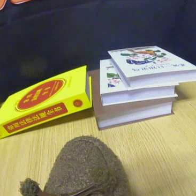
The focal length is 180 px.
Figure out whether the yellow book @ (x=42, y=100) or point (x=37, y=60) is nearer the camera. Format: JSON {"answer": "yellow book @ (x=42, y=100)"}
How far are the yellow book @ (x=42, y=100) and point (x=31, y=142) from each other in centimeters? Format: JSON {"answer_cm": 10.8}
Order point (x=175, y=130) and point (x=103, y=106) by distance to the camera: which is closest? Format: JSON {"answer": "point (x=175, y=130)"}
